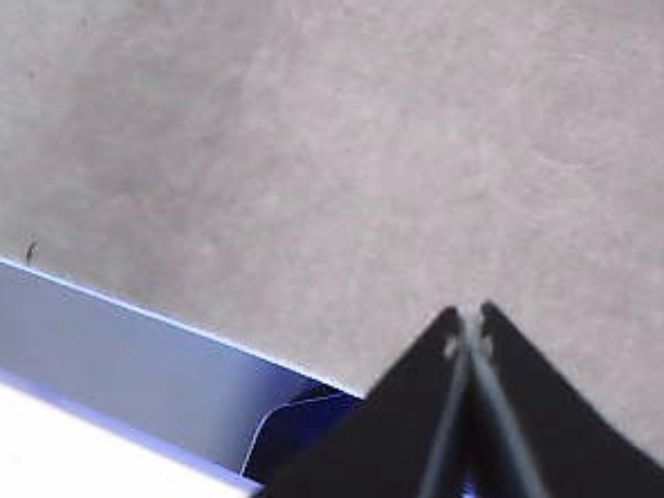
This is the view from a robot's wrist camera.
Q: How far are the surface at [90, 214] and the surface at [485, 77] from each other? Tell me briefly.
A: Approximately 193 millimeters.
Q: Using depth, how far is the surface at [303, 54] from the surface at [303, 25]? Answer in a sentence.
A: I get 14 millimeters.
Q: Distance of the surface at [303, 25] from the lens? Tell me briefly.
A: Somewhere near 448 millimeters.
Q: What's the distance to the surface at [640, 422] from the camera position? Tell me briefly.
A: 373 millimeters from the camera.
